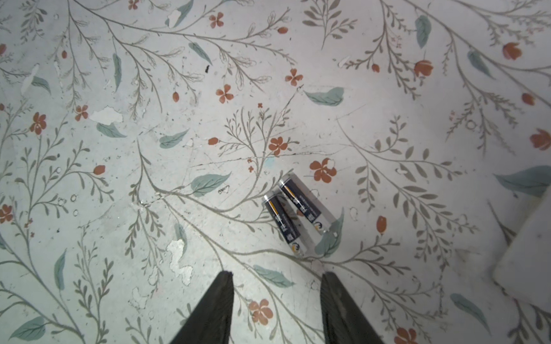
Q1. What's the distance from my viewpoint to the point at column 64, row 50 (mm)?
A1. 199 mm.

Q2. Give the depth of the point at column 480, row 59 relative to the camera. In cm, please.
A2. 13.7 cm.

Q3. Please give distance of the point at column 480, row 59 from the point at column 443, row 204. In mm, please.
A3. 93 mm.

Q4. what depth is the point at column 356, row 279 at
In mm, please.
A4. 137 mm.

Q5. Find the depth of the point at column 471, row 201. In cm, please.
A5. 13.0 cm.

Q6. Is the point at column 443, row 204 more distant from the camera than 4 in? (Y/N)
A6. Y.

